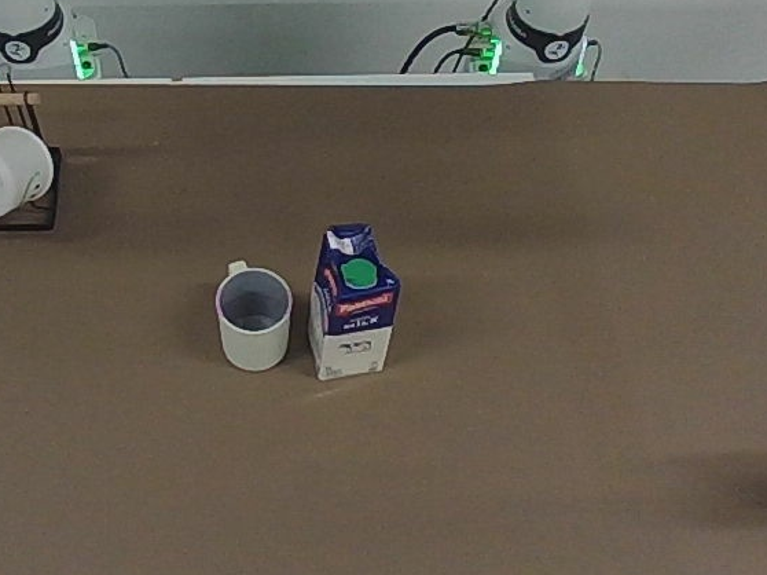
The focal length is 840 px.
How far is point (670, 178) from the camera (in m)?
1.146
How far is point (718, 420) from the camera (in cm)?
94.5
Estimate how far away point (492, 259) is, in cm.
107.3
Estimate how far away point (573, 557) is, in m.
0.856
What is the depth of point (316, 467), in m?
0.906
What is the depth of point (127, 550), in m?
0.853
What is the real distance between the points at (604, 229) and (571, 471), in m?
0.341
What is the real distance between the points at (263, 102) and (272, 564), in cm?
65.2
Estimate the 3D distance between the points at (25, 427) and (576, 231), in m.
0.717
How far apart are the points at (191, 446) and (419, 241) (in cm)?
39.1
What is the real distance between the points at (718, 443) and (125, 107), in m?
0.871
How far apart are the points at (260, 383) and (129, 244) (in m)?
0.257
